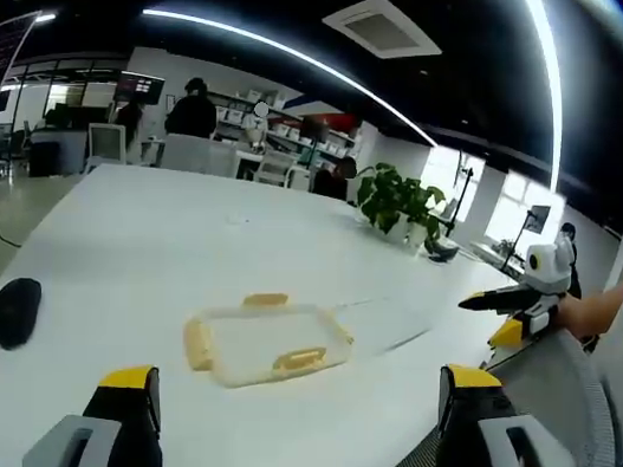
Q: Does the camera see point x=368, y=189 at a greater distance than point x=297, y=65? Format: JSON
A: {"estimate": false}
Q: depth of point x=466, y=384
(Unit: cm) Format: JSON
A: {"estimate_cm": 7.4}
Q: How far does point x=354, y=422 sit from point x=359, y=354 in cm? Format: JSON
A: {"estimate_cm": 11.1}
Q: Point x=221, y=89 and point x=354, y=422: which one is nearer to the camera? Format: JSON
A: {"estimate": "point x=354, y=422"}
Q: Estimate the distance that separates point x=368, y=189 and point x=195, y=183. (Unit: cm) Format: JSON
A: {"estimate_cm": 66.5}
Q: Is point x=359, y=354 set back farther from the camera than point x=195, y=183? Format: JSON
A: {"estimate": false}
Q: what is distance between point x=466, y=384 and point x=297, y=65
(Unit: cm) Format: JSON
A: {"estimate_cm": 494.1}
